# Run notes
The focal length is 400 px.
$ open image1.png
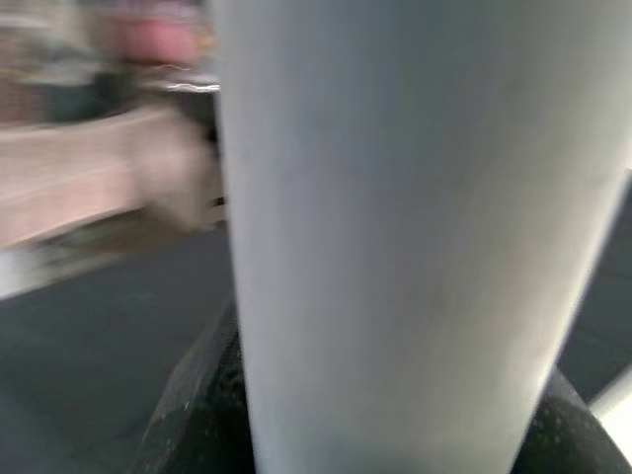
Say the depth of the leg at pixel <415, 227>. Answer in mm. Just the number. 49
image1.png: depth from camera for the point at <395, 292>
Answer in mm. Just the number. 52
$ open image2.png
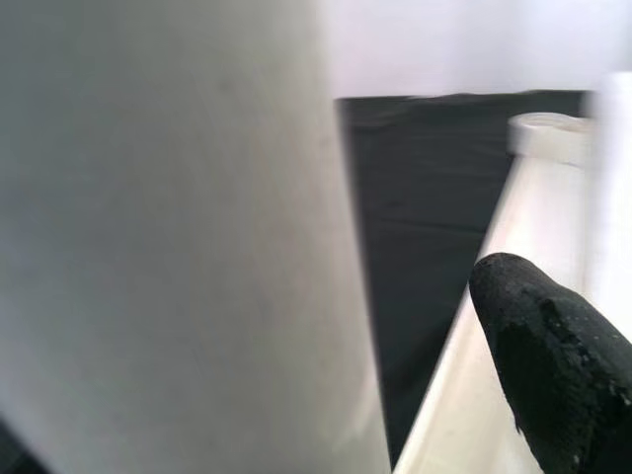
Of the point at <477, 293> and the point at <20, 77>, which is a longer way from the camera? point at <477, 293>
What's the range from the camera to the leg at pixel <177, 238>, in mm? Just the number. 72
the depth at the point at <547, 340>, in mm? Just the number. 68
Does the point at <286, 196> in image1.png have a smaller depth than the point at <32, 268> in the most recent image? yes
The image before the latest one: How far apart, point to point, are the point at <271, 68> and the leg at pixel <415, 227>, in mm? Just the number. 25
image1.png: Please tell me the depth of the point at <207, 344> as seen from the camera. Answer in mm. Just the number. 66
